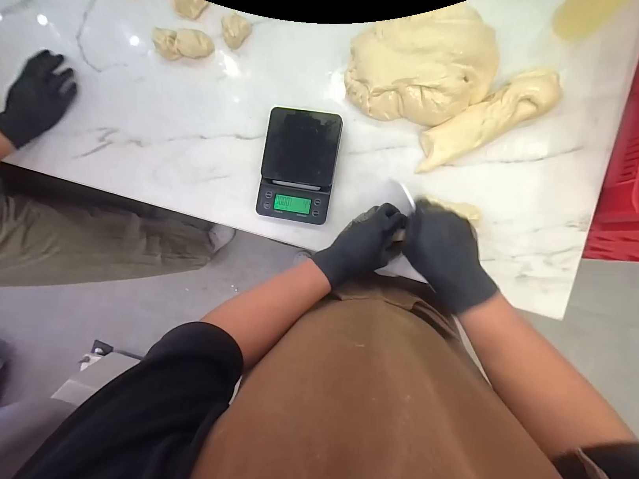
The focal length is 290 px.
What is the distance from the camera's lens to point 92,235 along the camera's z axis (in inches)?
32.90

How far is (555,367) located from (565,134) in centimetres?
40.2

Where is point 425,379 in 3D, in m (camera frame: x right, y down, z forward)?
(0.089, 0.118, 0.242)

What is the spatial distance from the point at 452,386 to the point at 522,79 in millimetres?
481

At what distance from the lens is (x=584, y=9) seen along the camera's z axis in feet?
1.407

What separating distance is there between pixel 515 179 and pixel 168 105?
2.135 feet

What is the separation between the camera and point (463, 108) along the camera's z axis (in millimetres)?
476

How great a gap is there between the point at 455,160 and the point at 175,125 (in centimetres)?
52.2

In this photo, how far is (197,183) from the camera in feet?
1.799

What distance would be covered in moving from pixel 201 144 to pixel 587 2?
65.4cm

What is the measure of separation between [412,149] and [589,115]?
294 millimetres

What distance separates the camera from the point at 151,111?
0.559 metres

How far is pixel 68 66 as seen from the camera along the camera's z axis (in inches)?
22.25

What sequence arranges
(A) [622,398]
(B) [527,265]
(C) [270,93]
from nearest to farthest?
(B) [527,265] < (C) [270,93] < (A) [622,398]

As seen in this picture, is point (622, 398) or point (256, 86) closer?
point (256, 86)

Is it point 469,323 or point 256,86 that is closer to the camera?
point 469,323

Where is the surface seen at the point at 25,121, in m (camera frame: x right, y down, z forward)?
(-0.523, -0.211, 0.511)

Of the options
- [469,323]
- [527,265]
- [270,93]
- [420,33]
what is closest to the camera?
[469,323]

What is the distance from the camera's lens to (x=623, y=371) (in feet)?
4.684

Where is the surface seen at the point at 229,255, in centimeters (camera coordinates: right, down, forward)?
(-47.9, 8.5, 152.3)

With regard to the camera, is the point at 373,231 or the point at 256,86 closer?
the point at 373,231

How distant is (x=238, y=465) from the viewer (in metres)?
0.163

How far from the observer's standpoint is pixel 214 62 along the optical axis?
0.543 m
